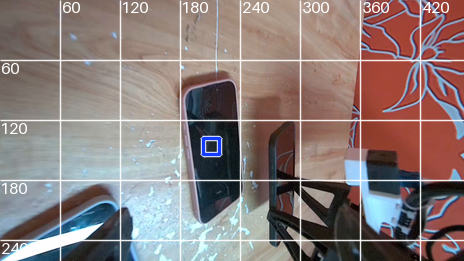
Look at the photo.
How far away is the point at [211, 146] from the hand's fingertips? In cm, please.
13.8 cm
